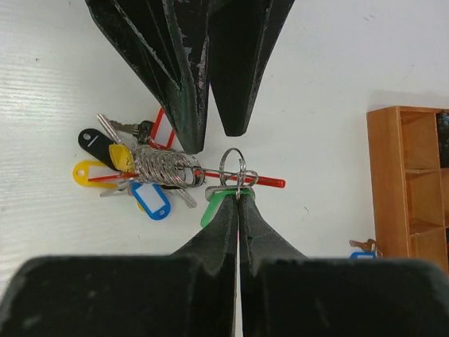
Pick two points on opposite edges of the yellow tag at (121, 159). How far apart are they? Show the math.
Real size: about 2.1 cm
Edge pixels: (121, 145), (121, 170)
Apparent size = 170 - 145 = 25 px
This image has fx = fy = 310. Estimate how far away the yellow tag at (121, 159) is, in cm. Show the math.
Distance = focal length * real size / apparent size = 310 * 2.1 / 25 = 26.0 cm
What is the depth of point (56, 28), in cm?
26.1
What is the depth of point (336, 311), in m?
0.030
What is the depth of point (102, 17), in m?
0.129
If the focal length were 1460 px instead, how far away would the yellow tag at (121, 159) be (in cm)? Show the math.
Distance = focal length * real size / apparent size = 1460 * 2.1 / 25 = 122.6 cm
